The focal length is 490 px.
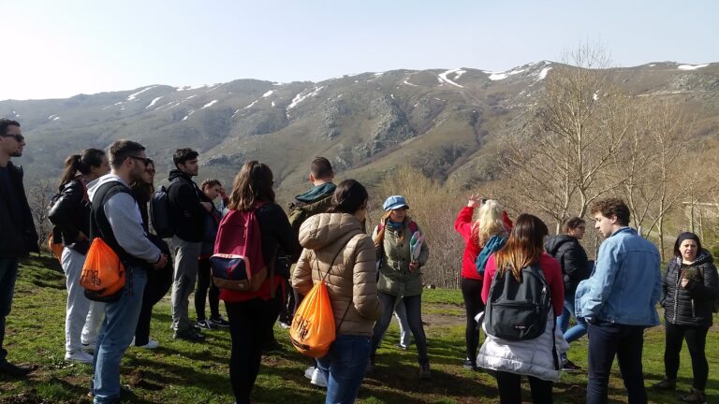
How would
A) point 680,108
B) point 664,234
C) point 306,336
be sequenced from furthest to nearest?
point 664,234, point 680,108, point 306,336

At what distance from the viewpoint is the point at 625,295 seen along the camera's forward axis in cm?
454

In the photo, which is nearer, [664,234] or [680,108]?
[680,108]

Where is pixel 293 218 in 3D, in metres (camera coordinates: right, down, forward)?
(-0.78, 0.19, 5.80)

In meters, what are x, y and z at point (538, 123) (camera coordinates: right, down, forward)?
(12.14, -5.29, 33.09)

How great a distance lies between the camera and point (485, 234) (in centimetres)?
562

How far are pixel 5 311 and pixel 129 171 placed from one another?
8.09 feet

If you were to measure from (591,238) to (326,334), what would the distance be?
49.1 metres

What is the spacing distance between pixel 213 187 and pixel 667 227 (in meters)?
61.4

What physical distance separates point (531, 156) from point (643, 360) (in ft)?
88.0

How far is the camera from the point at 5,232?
5.12m

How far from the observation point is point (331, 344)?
384 cm

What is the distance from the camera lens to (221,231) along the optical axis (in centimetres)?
439

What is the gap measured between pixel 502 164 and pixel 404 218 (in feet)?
91.3

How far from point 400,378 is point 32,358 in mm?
4592

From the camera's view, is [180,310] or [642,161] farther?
[642,161]

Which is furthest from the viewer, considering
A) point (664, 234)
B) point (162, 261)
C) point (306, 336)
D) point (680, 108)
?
point (664, 234)

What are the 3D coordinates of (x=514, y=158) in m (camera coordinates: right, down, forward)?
(10.32, -2.90, 32.56)

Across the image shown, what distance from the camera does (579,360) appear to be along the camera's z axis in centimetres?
830

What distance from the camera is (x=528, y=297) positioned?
3934mm

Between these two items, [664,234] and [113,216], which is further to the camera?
[664,234]

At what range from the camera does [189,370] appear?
588cm

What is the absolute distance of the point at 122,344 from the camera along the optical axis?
4379mm
